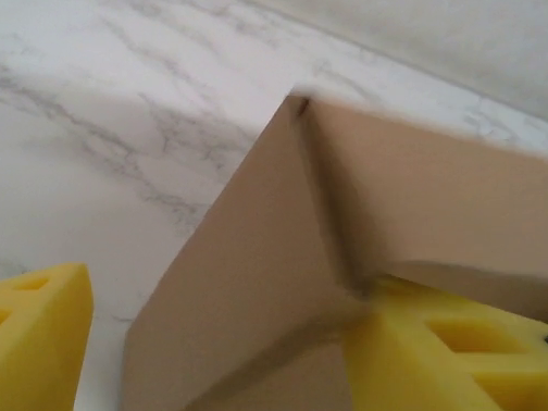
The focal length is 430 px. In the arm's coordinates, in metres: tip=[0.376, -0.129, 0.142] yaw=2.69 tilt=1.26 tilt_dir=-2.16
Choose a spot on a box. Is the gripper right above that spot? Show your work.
Box: at (345, 197)
Spot straight below the gripper: (95, 399)
Offset right in the picture ≈ 0.012 m
Offset up in the picture ≈ 0.007 m
Picture right, in the arm's axes = (cos(yaw), sin(yaw)) = (cos(2.69), sin(2.69)) = (-0.900, 0.436)
Picture up, in the arm's axes = (-sin(yaw), cos(yaw)) = (-0.436, -0.900)
Move = offset right · picture right + offset up · picture up = 0.012 · (-0.900, 0.436) + 0.007 · (-0.436, -0.900) = (-0.014, -0.001) m
New position = tip + move = (0.376, -0.129) + (-0.014, -0.001) = (0.362, -0.130) m
Length of the move = √((-0.014)² + (-0.001)²) = 0.014 m
Lined up (within 0.02 m)? 0.014 < 0.02, so yes
